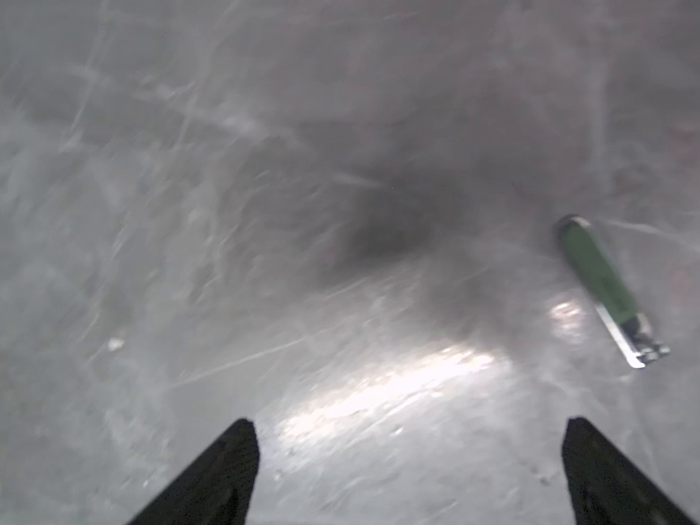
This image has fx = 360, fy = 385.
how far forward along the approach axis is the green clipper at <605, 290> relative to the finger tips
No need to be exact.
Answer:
Approximately 5 centimeters.
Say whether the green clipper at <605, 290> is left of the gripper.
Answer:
No.
